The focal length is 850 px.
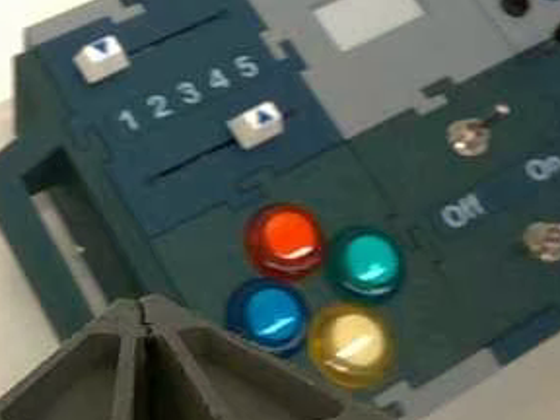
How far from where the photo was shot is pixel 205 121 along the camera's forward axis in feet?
1.182

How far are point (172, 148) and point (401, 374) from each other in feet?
0.415

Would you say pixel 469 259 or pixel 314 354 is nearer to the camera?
pixel 314 354

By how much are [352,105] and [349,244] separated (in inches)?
2.69

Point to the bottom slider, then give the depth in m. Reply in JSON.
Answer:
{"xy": [257, 125], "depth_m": 0.350}

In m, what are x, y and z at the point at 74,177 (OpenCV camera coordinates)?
(-0.086, -0.013, 0.346)

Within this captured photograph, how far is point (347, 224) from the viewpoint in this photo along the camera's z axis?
0.362 meters

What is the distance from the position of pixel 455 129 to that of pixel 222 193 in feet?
0.363

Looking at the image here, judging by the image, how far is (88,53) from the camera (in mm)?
340

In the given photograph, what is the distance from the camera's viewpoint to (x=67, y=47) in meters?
0.354

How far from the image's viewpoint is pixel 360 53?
396 mm

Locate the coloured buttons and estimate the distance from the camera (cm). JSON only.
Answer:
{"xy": [271, 314], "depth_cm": 33.0}

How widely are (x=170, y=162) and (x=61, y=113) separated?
5.0cm

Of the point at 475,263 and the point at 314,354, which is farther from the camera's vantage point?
the point at 475,263

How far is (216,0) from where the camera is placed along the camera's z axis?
1.262 ft

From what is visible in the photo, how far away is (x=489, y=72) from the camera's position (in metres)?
0.411

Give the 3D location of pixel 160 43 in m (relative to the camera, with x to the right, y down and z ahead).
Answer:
(-0.053, -0.074, 0.369)

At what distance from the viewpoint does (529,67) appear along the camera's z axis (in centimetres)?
41.8
